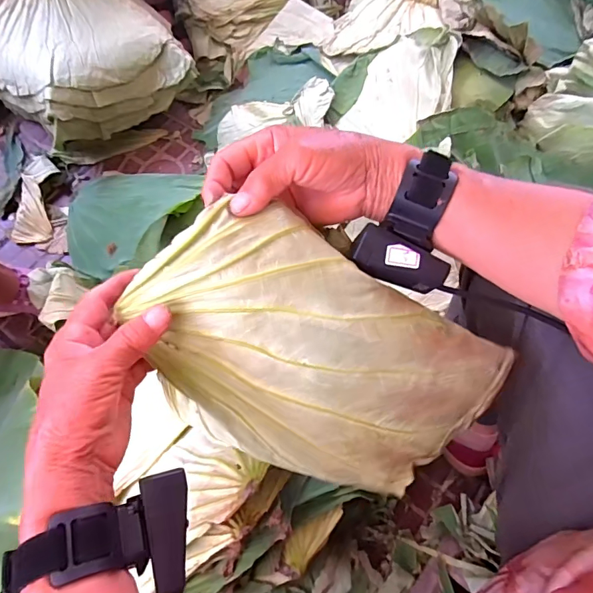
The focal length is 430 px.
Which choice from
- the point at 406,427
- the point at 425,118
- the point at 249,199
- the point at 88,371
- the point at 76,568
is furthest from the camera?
the point at 425,118

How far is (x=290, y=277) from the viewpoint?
28.4cm

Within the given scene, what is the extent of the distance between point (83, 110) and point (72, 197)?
191 mm

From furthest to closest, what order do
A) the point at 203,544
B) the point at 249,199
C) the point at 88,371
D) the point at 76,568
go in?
1. the point at 203,544
2. the point at 249,199
3. the point at 88,371
4. the point at 76,568

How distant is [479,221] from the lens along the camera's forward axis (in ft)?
0.949

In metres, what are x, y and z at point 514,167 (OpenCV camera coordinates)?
(0.402, -0.238, 0.789)

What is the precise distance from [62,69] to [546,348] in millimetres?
923

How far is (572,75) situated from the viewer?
0.849 metres

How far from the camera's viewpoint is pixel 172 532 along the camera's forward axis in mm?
270

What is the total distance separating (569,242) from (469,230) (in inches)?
2.34

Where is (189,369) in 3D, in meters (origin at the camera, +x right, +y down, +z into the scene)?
(-0.080, 0.055, 0.321)

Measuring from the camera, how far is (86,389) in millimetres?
255

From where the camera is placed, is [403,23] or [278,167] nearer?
[278,167]

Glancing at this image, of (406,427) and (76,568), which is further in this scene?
(406,427)

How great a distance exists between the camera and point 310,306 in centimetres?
28.6

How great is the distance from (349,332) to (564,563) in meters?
0.201

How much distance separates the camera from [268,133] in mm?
303

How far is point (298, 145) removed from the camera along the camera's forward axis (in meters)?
0.277

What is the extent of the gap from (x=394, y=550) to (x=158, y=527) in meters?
0.500

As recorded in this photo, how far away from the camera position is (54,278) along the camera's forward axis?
75.6 centimetres

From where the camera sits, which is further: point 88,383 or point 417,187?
point 417,187

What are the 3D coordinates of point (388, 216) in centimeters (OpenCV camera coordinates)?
(6.8, -5.9, 31.4)

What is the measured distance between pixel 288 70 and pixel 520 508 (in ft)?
3.029
